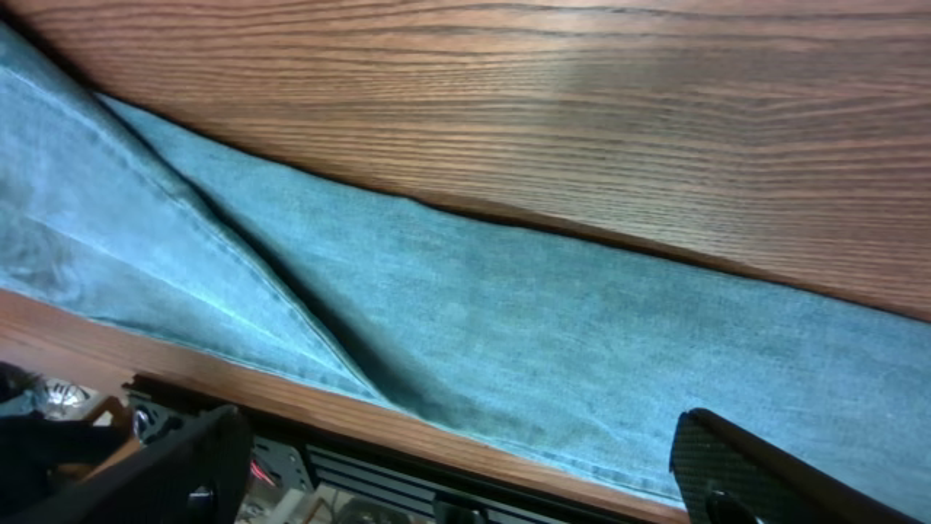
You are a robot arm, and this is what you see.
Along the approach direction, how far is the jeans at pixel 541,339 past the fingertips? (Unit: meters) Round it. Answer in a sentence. Looking down the gripper's axis, the fingertips are behind the jeans at pixel 541,339 by 0.17 meters.
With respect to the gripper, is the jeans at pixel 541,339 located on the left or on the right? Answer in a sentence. Horizontally, the jeans at pixel 541,339 is offset from the gripper to the right.
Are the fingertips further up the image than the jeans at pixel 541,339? No.
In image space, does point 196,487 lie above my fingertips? No.
